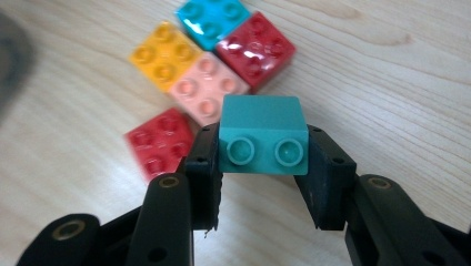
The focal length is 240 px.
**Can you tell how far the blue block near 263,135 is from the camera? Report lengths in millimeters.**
Around 88 millimeters.

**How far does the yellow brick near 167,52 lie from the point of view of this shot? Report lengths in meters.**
Around 0.13 meters.

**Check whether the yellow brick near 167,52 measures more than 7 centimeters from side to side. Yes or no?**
No.

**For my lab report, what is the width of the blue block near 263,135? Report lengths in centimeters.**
Around 3 centimeters.

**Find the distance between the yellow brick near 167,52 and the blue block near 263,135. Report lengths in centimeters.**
Around 8 centimeters.

